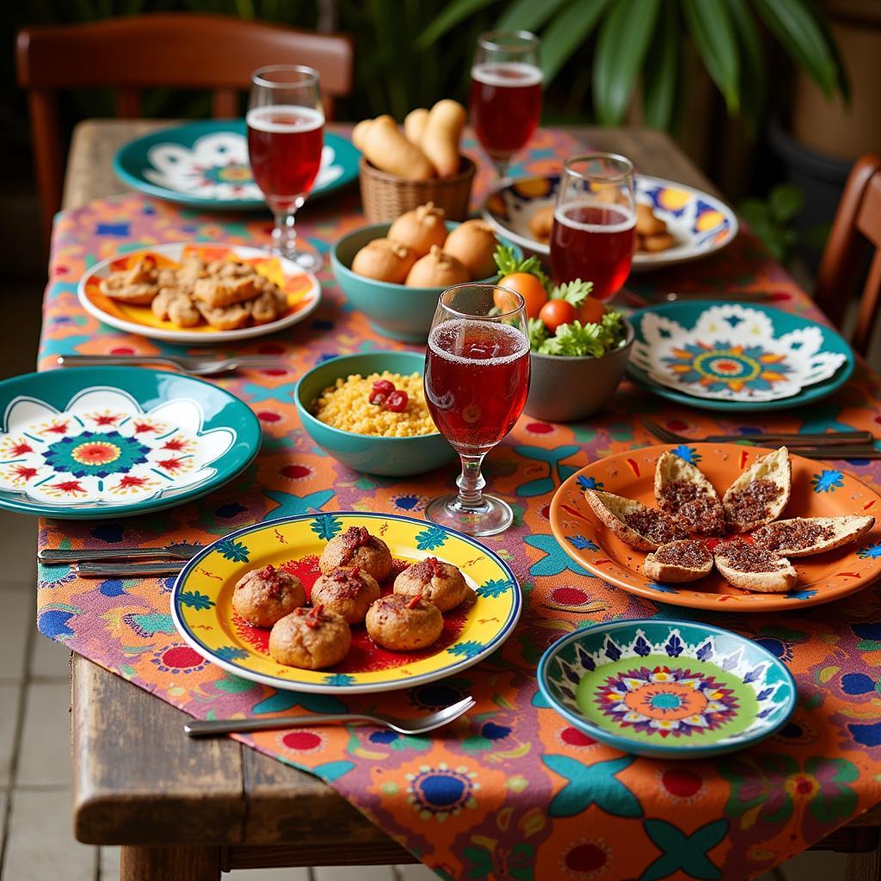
Give the depth of the teal bowl @ <385, 295> relative to the camera. (Unit: feet) Number only. 5.6
Between the silver fork @ <329, 719> and the white floral plate @ <736, 353>, which is further from where the shot was taken? white floral plate
Estimate depth: the teal decorative plate @ <668, 687>. (Unit: feet) Number only. 4.1
